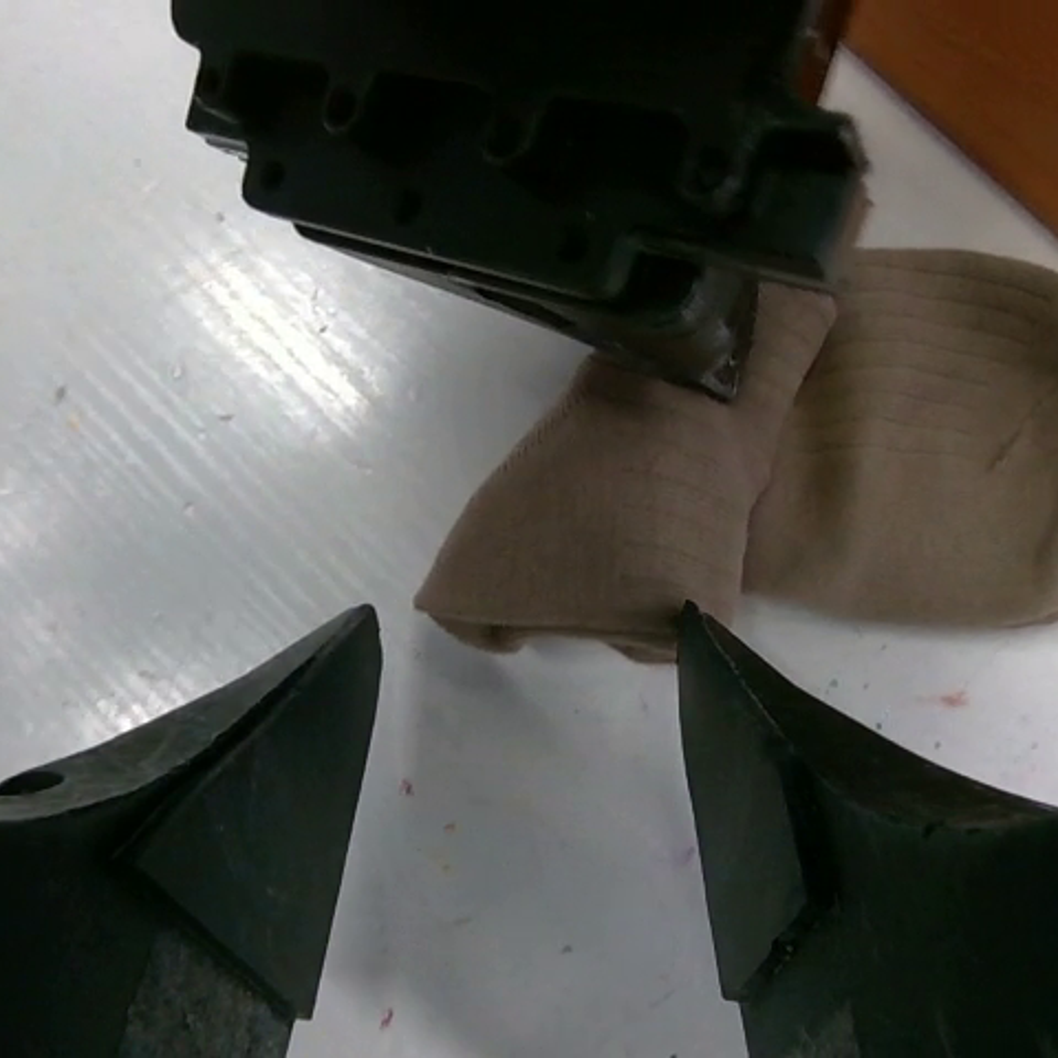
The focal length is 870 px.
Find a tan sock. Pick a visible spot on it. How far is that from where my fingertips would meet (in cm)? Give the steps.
Where the fingertips would meet: pixel (524, 632), depth ≈ 14.9 cm
Tan sock: pixel (990, 461), depth ≈ 18.5 cm
Forward = object depth - fingertip depth = 18.5 - 14.9 = 3.6 cm
Right of the fingertips ≈ 9.9 cm
Down from the fingertips ≈ -3.2 cm
Total distance = √(forward² + right² + down²) = √(3.6² + 9.9² + (-3.2)²) = 11.0 cm
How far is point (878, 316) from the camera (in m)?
0.19
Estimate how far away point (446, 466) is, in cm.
18.4
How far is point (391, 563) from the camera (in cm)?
18.0
